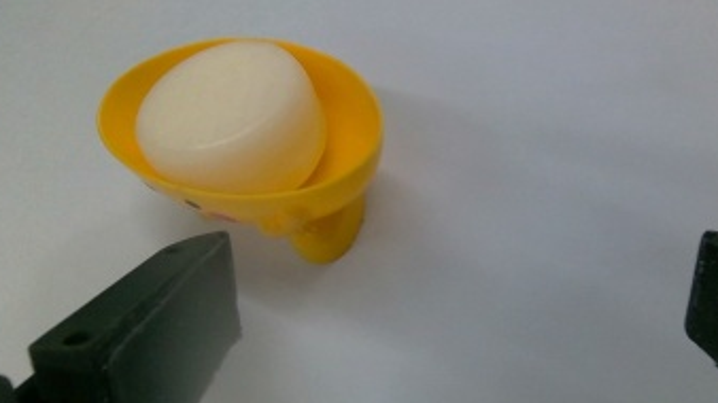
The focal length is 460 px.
In this image, the depth of the white ball near (x=228, y=115) is roughly 15.9 cm.
A grasp on the white ball near (x=228, y=115) requires a jaw opening of about 6.6 cm.
